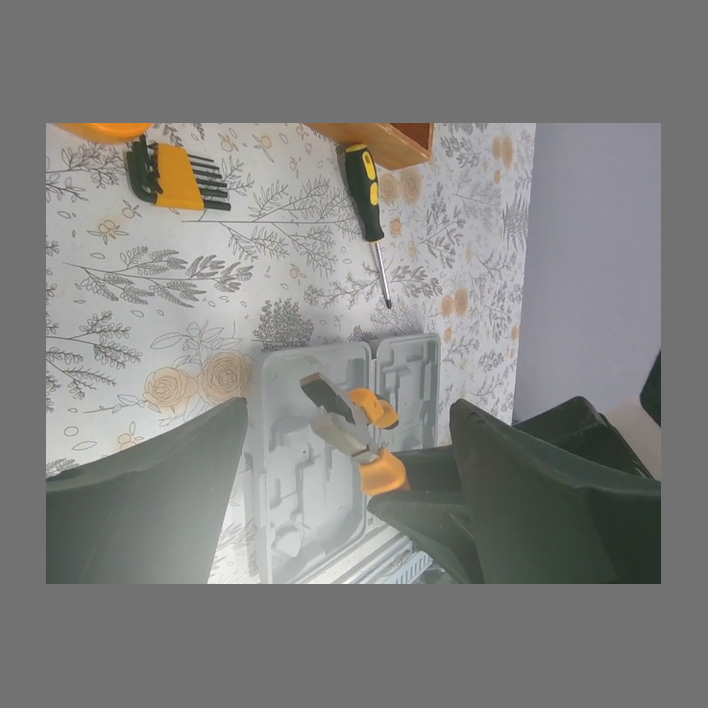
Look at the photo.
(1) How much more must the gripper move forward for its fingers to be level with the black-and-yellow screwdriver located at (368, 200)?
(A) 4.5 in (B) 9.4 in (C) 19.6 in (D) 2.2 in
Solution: (B)
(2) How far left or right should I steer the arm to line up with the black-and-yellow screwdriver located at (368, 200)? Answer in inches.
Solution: Right: 0.6 in.
